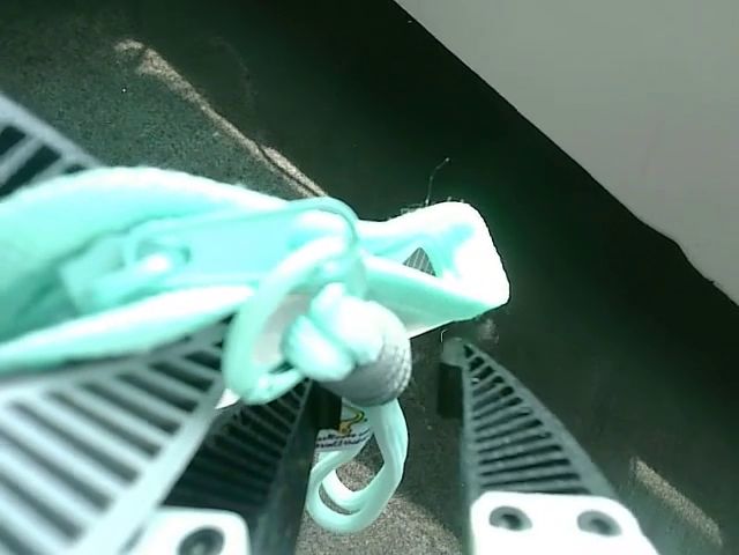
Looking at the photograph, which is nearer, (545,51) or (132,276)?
(132,276)

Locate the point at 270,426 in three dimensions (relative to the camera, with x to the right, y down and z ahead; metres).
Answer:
(-0.022, 0.028, 0.100)

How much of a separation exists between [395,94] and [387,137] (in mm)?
38

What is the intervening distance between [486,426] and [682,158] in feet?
1.094

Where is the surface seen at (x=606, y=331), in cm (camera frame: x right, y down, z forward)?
(15.9, 3.8, 37.2)

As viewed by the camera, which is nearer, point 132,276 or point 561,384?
point 132,276

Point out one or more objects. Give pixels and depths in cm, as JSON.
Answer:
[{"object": "white wall", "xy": [624, 104], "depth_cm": 34.7}]

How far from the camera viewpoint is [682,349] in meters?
0.389

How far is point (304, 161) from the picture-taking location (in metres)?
0.339

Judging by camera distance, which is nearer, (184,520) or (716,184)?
(184,520)

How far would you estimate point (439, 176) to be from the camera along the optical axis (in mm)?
370

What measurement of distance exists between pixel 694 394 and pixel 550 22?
0.912ft

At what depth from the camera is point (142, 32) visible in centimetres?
33.3

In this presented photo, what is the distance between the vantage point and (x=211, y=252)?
0.093m

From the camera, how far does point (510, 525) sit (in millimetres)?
76

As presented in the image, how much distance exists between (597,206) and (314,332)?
0.369 metres

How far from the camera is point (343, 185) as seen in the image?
1.124ft

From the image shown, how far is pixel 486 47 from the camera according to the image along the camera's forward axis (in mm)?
369
